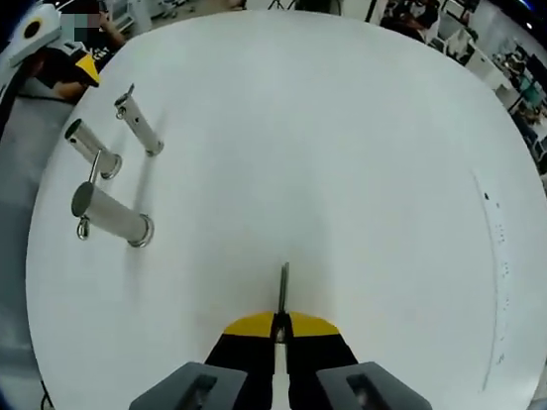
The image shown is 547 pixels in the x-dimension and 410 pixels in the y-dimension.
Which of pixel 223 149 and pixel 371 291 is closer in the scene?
pixel 371 291

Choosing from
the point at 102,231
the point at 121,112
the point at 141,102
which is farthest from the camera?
the point at 141,102

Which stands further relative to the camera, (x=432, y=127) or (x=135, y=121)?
(x=432, y=127)

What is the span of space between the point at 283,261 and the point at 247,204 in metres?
0.046

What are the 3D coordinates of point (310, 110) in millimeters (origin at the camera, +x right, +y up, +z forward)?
(35, 90, 182)

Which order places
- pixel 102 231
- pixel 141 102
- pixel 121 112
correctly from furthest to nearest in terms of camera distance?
pixel 141 102 > pixel 102 231 > pixel 121 112

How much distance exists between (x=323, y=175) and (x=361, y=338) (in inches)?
4.79

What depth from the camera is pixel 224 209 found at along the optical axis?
0.142m

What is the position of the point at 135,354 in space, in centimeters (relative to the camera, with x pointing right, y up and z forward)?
(-10.2, -10.7, 9.9)

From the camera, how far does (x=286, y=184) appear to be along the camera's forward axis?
15.1cm

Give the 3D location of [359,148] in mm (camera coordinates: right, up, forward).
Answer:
(74, 51, 168)

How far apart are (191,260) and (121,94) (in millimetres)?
255

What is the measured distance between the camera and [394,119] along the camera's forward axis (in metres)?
0.188

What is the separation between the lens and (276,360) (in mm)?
106

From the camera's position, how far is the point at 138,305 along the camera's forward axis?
11.4cm

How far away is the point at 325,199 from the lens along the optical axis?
148 millimetres

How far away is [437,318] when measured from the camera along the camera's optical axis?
0.375 feet

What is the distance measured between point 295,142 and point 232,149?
51 millimetres

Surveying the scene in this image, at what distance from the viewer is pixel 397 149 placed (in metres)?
0.172

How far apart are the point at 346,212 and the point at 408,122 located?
150mm

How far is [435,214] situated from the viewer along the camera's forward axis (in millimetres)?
148

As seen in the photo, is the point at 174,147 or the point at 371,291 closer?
the point at 371,291

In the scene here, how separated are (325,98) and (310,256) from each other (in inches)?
6.20
